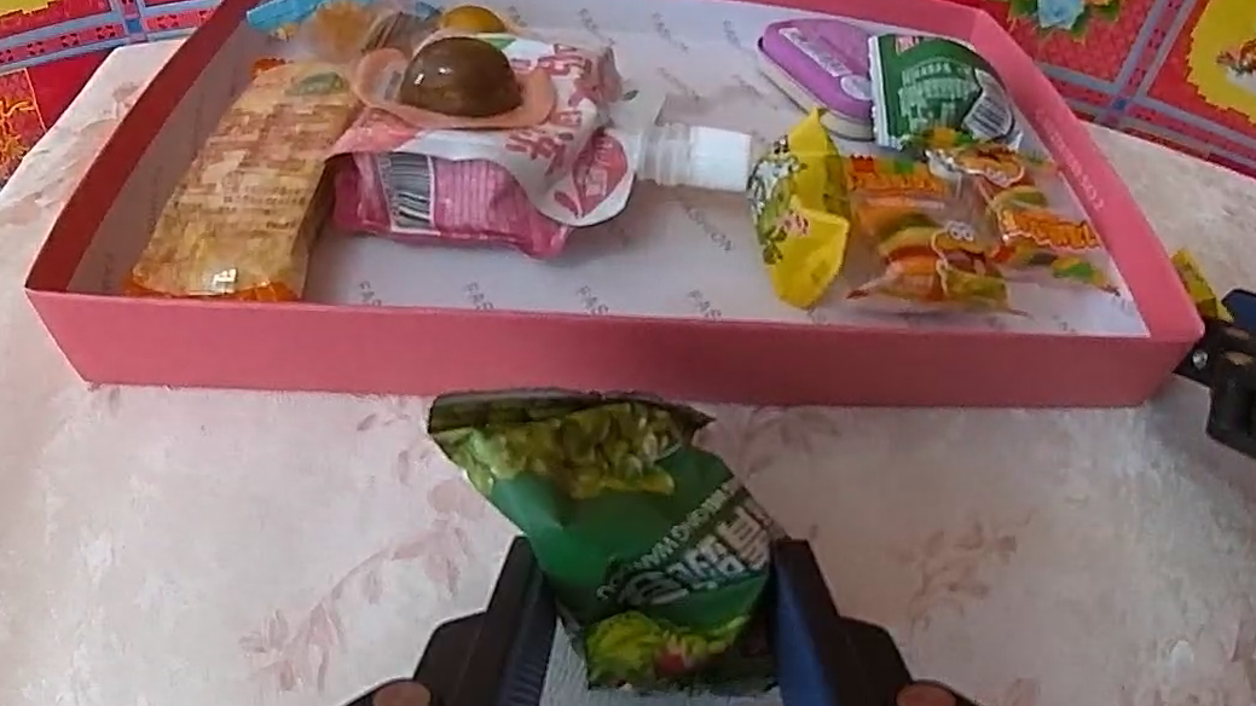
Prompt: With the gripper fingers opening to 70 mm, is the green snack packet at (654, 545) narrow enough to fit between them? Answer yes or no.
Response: yes

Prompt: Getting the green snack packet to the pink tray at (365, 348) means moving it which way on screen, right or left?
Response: left

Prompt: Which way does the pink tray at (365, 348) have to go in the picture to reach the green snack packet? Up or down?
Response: down

